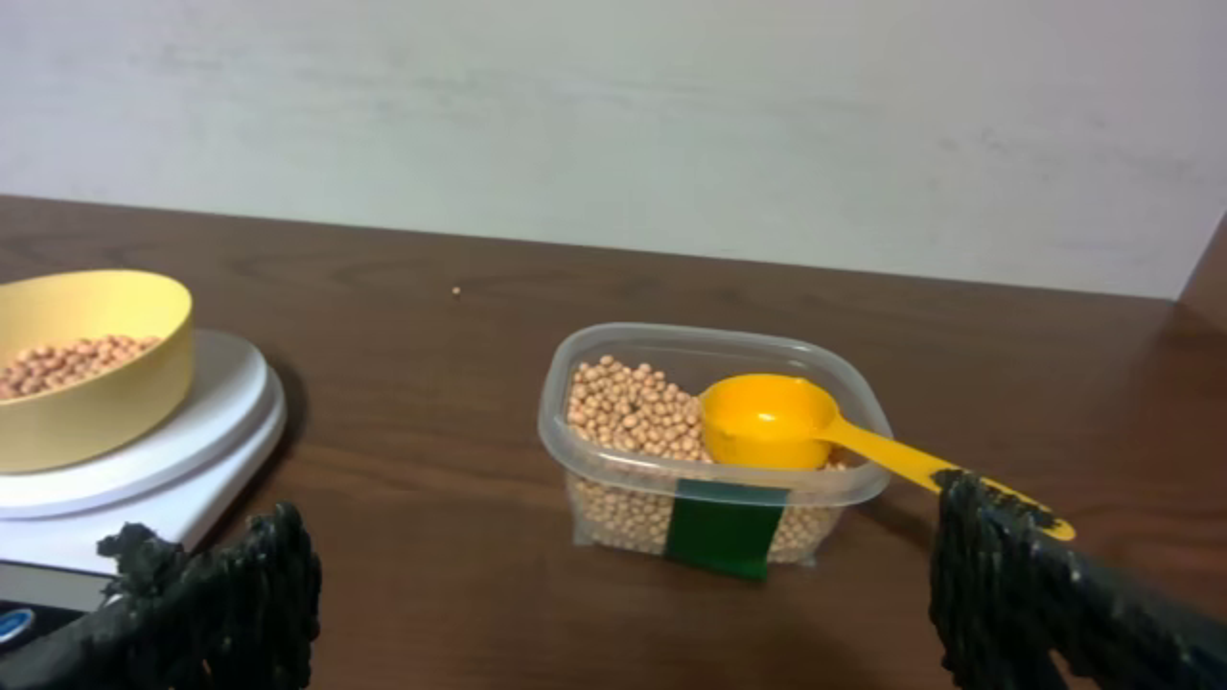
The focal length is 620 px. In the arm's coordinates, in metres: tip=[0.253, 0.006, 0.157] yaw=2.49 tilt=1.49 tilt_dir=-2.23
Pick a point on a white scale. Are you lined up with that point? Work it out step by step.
White scale: at (163, 482)
Spot straight below the gripper: below the picture
Offset right in the picture ≈ -0.192 m
Offset up in the picture ≈ 0.144 m
Picture right, in the arm's axes = (cos(yaw), sin(yaw)) = (cos(2.49), sin(2.49)) = (-0.795, 0.606)
Picture up, in the arm's axes = (-sin(yaw), cos(yaw)) = (-0.606, -0.795)
Move = offset right · picture right + offset up · picture up = -0.192 · (-0.795, 0.606) + 0.144 · (-0.606, -0.795) = (0.065, -0.231) m
Goal = tip + move = (0.253, 0.006) + (0.065, -0.231) = (0.318, -0.225) m
Distance to move = √(0.065² + (-0.231)²) = 0.240 m
Lined up (within 0.02 m)? 0.240 ≥ 0.02, so no
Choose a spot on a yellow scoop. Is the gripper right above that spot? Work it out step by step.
Yellow scoop: at (773, 422)
Spot straight below the gripper: below the picture
Offset right in the picture ≈ 0.087 m
Offset up in the picture ≈ 0.183 m
Picture right, in the arm's axes = (cos(yaw), sin(yaw)) = (cos(2.49), sin(2.49)) = (-0.795, 0.606)
Picture up, in the arm's axes = (-sin(yaw), cos(yaw)) = (-0.606, -0.795)
Move = offset right · picture right + offset up · picture up = 0.087 · (-0.795, 0.606) + 0.183 · (-0.606, -0.795) = (-0.180, -0.093) m
Goal = tip + move = (0.253, 0.006) + (-0.180, -0.093) = (0.073, -0.087) m
Distance to move = √((-0.180)² + (-0.093)²) = 0.203 m
Lined up (within 0.02 m)? 0.203 ≥ 0.02, so no
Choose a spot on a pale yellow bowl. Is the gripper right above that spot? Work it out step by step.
Pale yellow bowl: at (73, 422)
Spot straight below the gripper: below the picture
Offset right in the picture ≈ -0.214 m
Offset up in the picture ≈ 0.136 m
Picture right, in the arm's axes = (cos(yaw), sin(yaw)) = (cos(2.49), sin(2.49)) = (-0.795, 0.606)
Picture up, in the arm's axes = (-sin(yaw), cos(yaw)) = (-0.606, -0.795)
Move = offset right · picture right + offset up · picture up = -0.214 · (-0.795, 0.606) + 0.136 · (-0.606, -0.795) = (0.088, -0.238) m
Goal = tip + move = (0.253, 0.006) + (0.088, -0.238) = (0.341, -0.232) m
Distance to move = √(0.088² + (-0.238)²) = 0.254 m
Lined up (within 0.02 m)? 0.254 ≥ 0.02, so no
